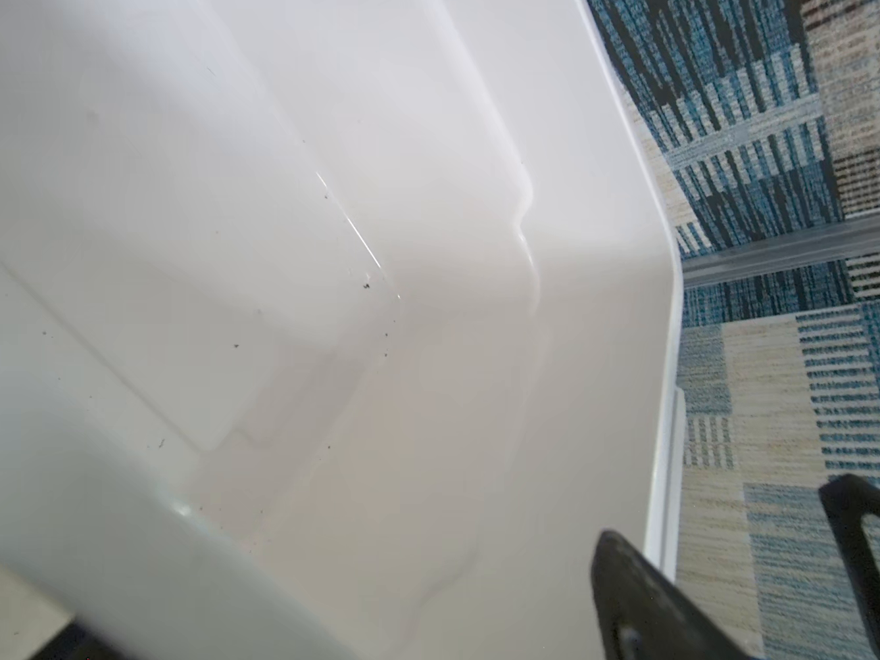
Camera view: the white bin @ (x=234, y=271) left or right of the gripper?
Hmm, left.
Along the gripper's forward direction, how far do the fingertips have left to the white bin (inches)? A rough figure will do.
6 in along the approach axis.
